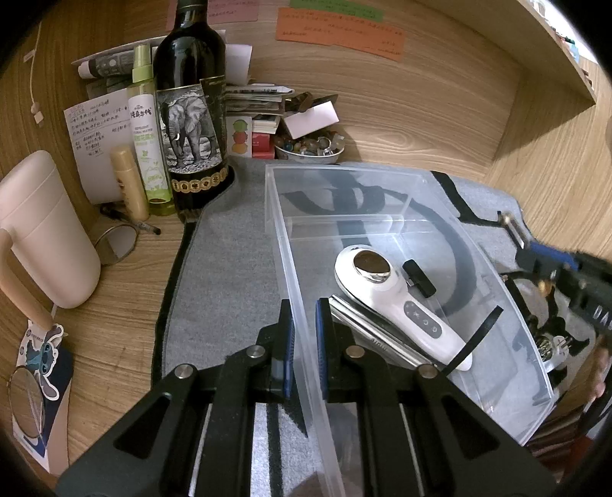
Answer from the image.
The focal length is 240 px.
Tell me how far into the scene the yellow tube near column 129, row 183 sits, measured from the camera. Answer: About 21.0 centimeters
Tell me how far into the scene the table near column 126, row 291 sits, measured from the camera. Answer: About 18.2 centimeters
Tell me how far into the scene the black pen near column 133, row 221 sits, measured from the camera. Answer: About 24.6 centimeters
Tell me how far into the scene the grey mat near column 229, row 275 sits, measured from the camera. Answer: About 20.0 centimeters
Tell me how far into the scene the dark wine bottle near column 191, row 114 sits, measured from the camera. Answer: About 16.0 centimeters
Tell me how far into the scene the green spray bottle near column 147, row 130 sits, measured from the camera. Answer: About 18.2 centimeters
